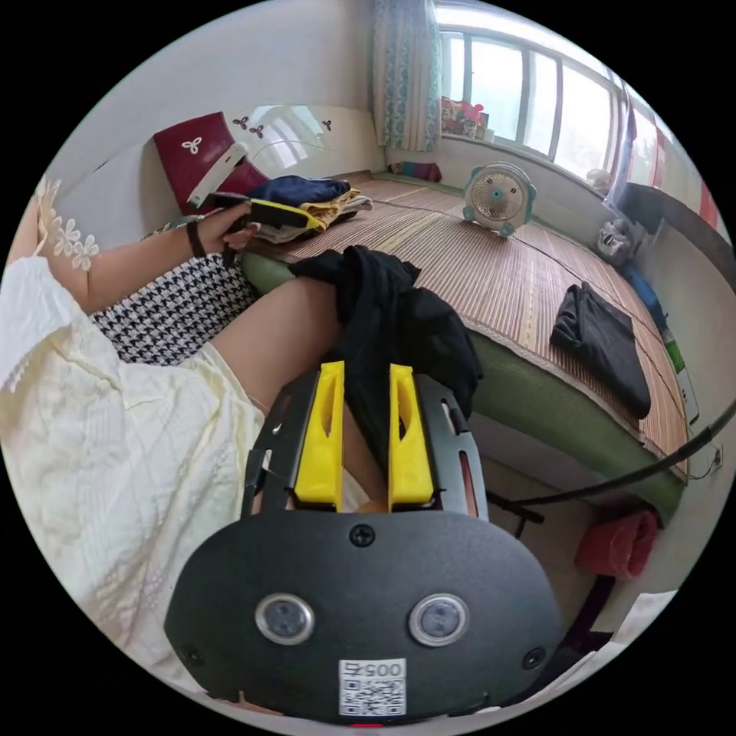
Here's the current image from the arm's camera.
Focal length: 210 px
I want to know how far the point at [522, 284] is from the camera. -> 62.5 cm.
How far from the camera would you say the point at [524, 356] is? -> 45.6 cm.
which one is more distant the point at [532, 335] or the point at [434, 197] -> The point at [434, 197].
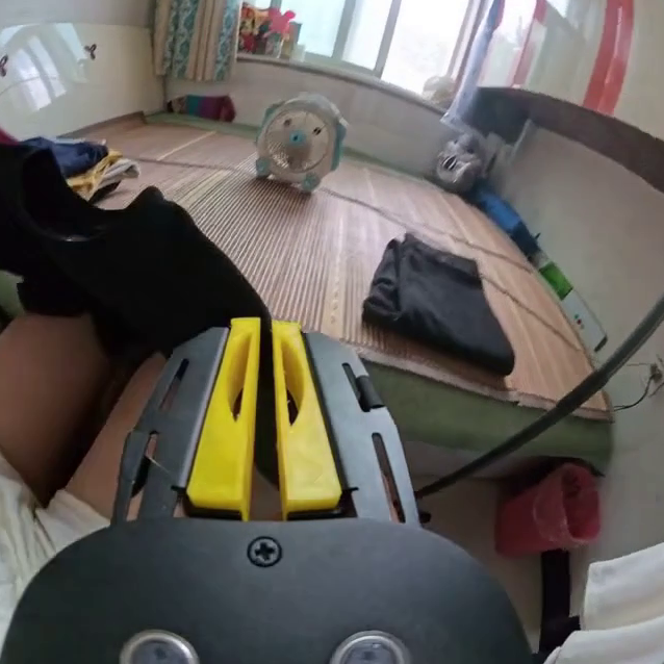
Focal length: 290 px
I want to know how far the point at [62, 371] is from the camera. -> 33.4 cm.
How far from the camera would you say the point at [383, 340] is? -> 68.4 cm.
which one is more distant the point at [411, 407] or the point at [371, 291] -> The point at [371, 291].
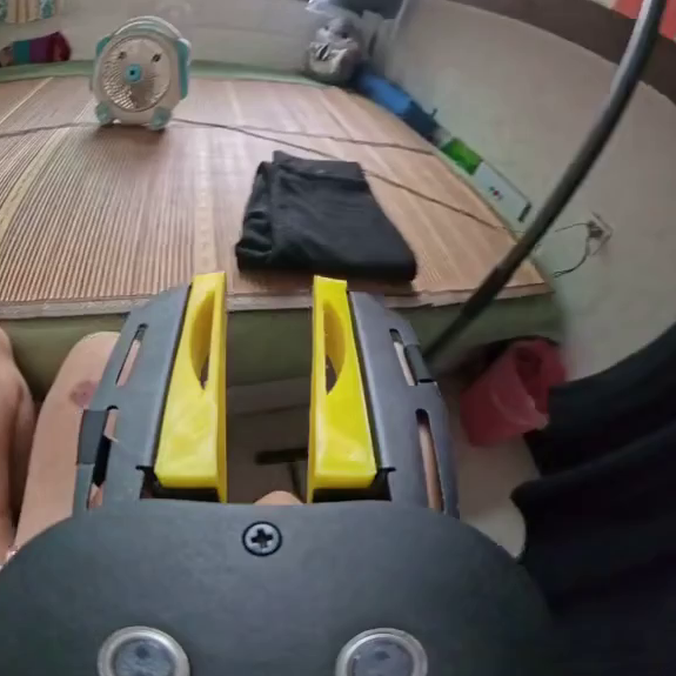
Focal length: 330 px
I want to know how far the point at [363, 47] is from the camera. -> 184.4 cm.
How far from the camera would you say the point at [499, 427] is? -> 129.6 cm.
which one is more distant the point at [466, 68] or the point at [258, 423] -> The point at [466, 68].
